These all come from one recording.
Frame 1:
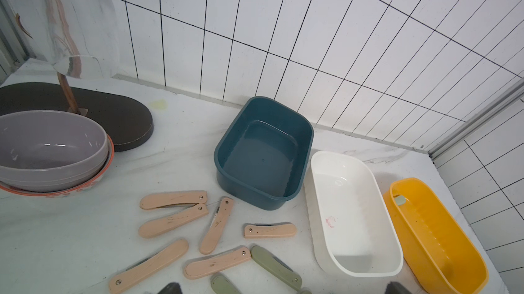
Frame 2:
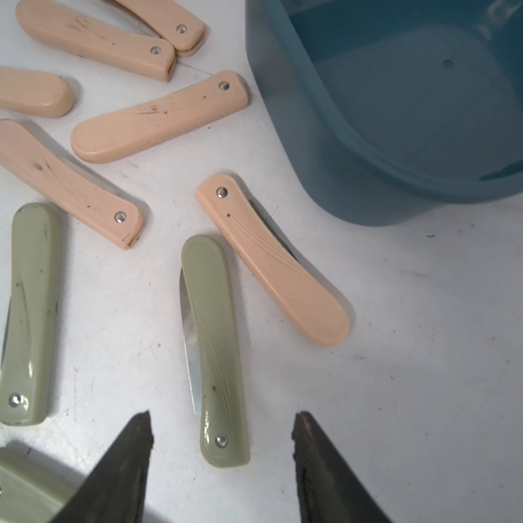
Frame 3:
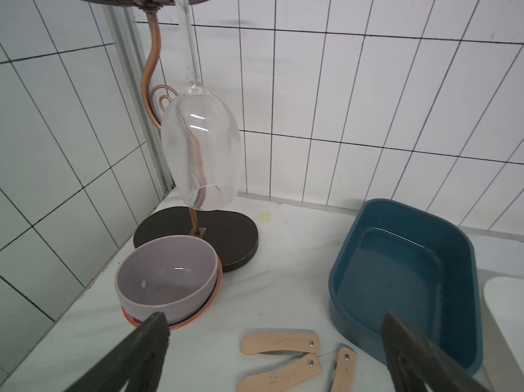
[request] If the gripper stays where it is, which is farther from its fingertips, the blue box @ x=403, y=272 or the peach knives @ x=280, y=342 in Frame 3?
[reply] blue box
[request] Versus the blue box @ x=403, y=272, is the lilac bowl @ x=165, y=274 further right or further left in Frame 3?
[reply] left
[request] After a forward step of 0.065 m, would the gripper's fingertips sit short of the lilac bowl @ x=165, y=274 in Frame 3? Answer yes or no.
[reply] Yes.
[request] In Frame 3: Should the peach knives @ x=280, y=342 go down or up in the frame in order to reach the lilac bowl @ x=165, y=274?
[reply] up
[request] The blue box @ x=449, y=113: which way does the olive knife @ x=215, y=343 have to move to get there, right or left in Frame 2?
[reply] right
